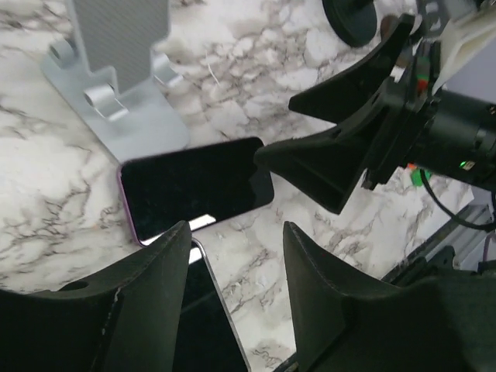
the phone stand near <105, 70> left or right of hand = left
tool tip to the round stand near <352, 18> = 41 centimetres
jaw tips to the phone stand near <105, 70> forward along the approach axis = 9 centimetres
